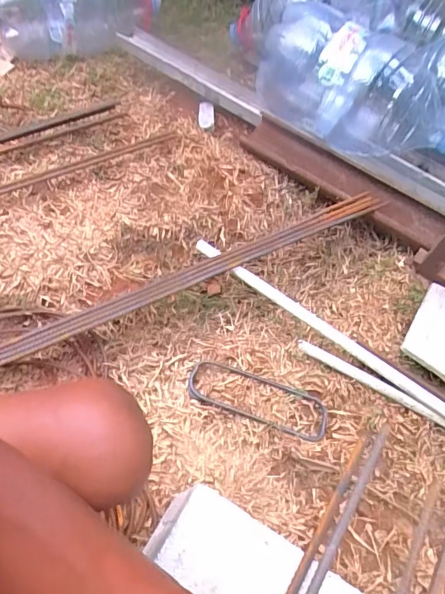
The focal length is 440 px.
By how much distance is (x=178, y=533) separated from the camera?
45.7 centimetres

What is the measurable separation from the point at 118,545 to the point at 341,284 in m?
0.809

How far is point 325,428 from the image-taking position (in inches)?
31.05

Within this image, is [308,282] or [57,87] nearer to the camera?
[308,282]

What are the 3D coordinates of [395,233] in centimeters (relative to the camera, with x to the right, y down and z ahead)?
(41.4, -15.2, 105.6)

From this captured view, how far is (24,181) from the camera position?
107.9 centimetres

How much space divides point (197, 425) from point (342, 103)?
81.1 cm

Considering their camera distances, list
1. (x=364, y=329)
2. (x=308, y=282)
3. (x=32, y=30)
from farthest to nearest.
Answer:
(x=32, y=30) > (x=308, y=282) > (x=364, y=329)

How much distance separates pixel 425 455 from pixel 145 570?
0.624m

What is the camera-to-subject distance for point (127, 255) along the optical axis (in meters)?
0.991

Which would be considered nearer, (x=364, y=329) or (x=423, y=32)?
(x=364, y=329)

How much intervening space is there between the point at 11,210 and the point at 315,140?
29.07 inches

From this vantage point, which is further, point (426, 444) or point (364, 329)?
point (364, 329)

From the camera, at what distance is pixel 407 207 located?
1.047m

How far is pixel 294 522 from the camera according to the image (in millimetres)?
691

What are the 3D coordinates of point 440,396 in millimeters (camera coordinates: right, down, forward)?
(406, 184, 822)

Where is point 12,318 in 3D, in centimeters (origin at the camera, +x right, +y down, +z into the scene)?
(-39.9, 4.1, 83.9)

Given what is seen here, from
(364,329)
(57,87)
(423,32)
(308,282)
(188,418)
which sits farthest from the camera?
(57,87)

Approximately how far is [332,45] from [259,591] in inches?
36.49

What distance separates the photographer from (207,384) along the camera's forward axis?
809mm

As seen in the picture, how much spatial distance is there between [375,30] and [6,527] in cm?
122.9

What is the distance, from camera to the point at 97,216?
101.5cm

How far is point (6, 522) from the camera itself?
259mm
